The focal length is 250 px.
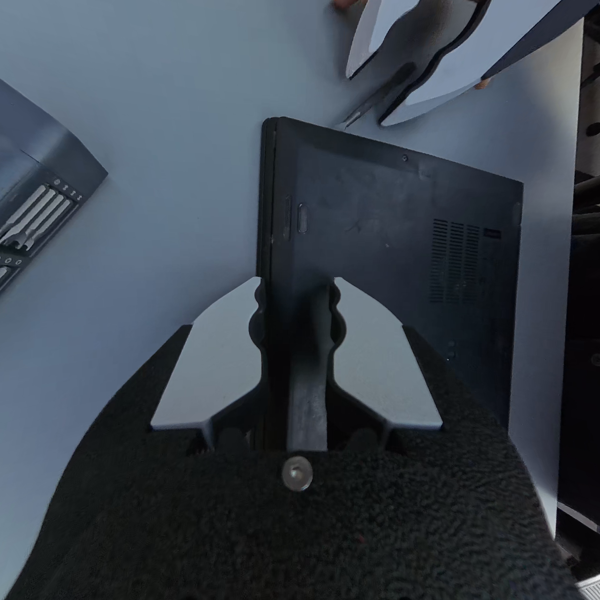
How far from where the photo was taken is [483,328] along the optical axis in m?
0.20

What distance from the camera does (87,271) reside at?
0.12 m

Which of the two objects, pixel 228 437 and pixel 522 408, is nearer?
pixel 228 437

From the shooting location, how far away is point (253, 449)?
14.9 cm

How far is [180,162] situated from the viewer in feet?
0.44

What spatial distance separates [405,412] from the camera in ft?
0.21

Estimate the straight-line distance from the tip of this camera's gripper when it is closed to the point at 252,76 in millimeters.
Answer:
123

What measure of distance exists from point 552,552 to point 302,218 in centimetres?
14.1

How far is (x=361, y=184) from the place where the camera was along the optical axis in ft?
0.51

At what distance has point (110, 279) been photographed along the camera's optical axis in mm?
126

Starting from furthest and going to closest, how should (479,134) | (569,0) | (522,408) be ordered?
(522,408)
(479,134)
(569,0)

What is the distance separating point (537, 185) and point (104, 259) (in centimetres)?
35.0

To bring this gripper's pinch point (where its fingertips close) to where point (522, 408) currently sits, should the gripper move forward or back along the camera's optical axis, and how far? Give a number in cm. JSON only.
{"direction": "forward", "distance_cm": 9.5}

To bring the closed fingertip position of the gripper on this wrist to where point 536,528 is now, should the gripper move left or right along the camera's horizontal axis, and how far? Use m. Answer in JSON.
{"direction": "right", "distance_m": 0.043}

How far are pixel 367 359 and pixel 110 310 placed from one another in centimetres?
12.7

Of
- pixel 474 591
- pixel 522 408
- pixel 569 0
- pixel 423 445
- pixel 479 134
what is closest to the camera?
pixel 474 591

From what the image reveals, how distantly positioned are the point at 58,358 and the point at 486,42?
10.56 inches

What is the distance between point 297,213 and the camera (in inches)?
5.61

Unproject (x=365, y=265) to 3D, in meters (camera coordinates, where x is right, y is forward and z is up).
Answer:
(0.041, 0.158, 0.021)

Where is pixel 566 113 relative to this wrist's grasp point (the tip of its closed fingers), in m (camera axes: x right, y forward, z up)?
(0.262, 0.104, 0.172)

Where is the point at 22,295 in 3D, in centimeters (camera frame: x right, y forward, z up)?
(-12.7, 11.5, 0.2)

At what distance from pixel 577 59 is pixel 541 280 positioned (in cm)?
22.5

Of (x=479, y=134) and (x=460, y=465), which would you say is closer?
(x=460, y=465)

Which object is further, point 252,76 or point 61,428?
point 252,76

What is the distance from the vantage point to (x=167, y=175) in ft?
0.44

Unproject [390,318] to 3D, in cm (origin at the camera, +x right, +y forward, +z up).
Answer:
(3.4, 9.6, -0.7)

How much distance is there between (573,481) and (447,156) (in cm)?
35.1
